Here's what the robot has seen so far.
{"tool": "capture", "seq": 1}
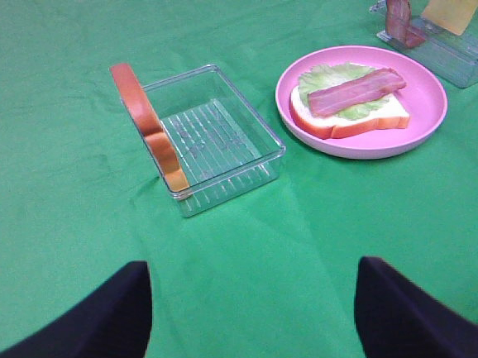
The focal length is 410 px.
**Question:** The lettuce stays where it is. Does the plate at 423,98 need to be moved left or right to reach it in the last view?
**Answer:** Left

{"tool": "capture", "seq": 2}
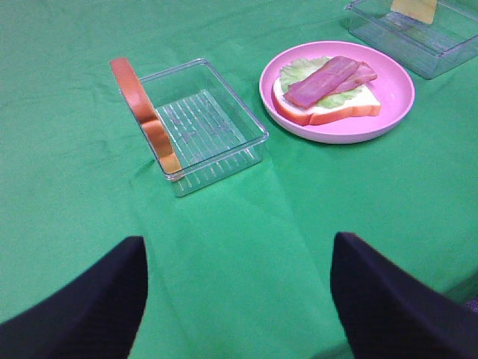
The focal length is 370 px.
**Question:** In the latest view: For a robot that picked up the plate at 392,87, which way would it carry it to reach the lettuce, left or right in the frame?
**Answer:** Left

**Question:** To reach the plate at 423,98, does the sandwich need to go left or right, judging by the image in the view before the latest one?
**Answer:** Right

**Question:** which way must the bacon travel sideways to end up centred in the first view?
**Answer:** Left

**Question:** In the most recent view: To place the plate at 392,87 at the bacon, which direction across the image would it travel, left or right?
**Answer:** Left

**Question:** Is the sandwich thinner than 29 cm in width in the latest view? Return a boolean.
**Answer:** True

